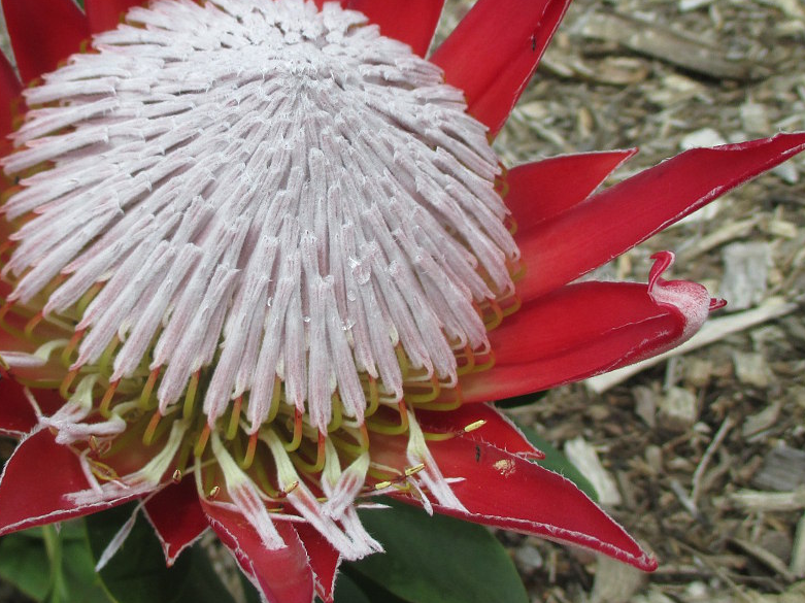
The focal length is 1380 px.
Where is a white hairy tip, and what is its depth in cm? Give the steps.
Location: (259, 205)
Opposite edges: (13, 149), (507, 264)
Size in the image = sqrt((507 - 13)^2 + (264 - 149)^2) = 507 px
Actual size: about 9.6 cm
Distance from the camera = focal length * actual size / size in the image = 1380 * 9.6 / 507 = 26.1 cm
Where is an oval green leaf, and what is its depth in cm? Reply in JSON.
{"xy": [445, 566], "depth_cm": 27.2}
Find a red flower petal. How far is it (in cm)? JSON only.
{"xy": [643, 207], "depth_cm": 25.9}
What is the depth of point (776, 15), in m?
0.418
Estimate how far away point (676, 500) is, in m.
0.323
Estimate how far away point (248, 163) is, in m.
0.258
